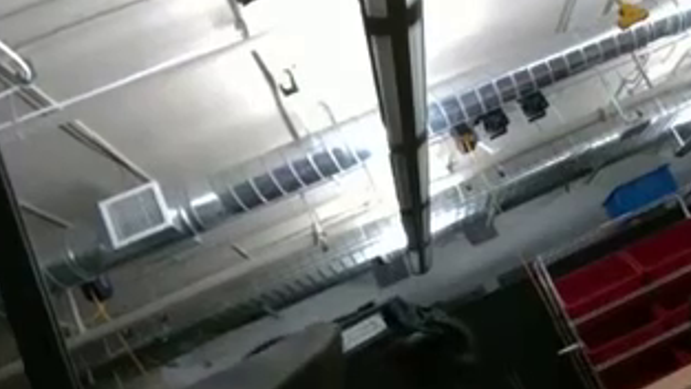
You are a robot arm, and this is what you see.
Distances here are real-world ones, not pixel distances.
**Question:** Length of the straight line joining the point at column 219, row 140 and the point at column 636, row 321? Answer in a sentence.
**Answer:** The 3D distance between the point at column 219, row 140 and the point at column 636, row 321 comes to 2.75 m.

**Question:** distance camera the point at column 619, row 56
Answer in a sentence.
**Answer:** The distance between the lens and the point at column 619, row 56 is 4.14 m.

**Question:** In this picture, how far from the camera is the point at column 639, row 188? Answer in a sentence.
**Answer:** From the lens, the point at column 639, row 188 is about 4.69 m away.

